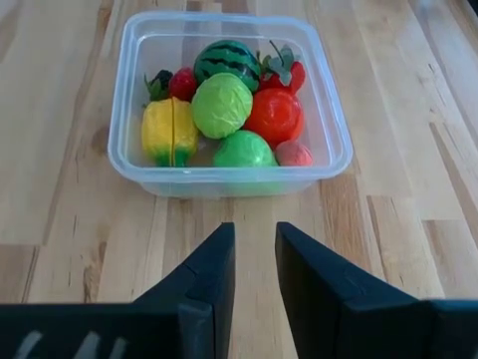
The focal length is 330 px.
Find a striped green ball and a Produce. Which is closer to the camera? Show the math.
Striped green ball: at (226, 56), depth ~ 27.8 cm
Produce: at (221, 100), depth ~ 24.4 cm
Comparison: 24.4 < 27.8
Closer to the camera: Produce
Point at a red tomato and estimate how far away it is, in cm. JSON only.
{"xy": [275, 121], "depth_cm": 27.3}
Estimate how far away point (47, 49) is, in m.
0.350
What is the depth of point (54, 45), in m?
0.354
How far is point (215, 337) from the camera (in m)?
0.064
